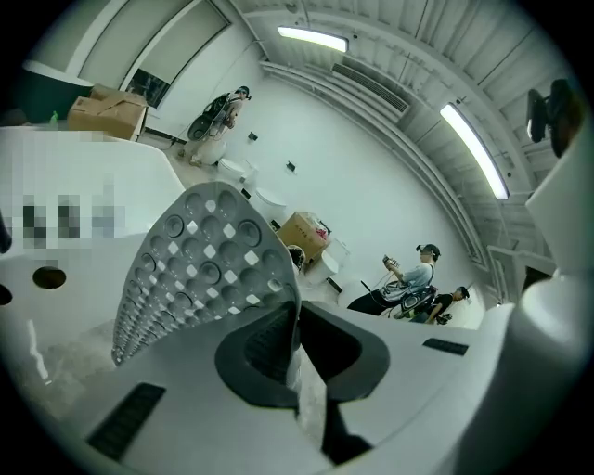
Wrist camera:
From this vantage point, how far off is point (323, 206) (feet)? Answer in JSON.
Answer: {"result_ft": 7.9}
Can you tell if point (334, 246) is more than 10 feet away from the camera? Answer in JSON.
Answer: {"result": false}
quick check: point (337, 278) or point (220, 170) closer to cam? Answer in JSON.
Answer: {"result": "point (220, 170)"}
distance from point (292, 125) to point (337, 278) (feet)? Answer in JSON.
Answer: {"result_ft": 10.0}
